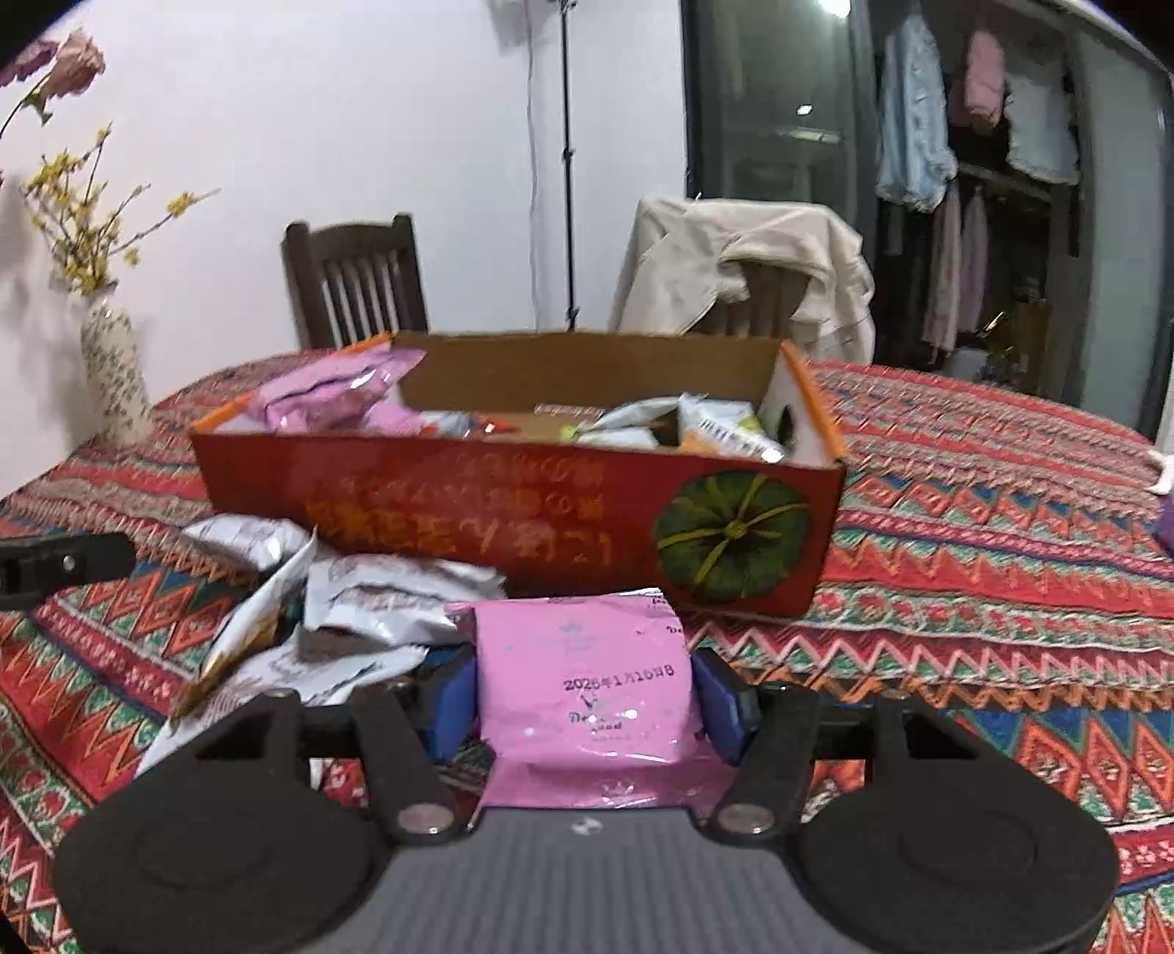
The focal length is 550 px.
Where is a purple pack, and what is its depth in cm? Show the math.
Location: (585, 687)
Edges: (479, 709), (693, 700)
Span in pixels = sqrt((693 - 479)**2 + (709 - 700)**2) = 214 px
Physical span ~ 5.0 cm
Distance from the camera = focal length * physical span / span in pixels = 550 * 5.0 / 214 = 12.9 cm
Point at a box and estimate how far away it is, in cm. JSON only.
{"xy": [715, 531], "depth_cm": 20.1}
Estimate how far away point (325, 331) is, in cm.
87.7
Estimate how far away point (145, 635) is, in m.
0.203
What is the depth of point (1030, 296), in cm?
252.0
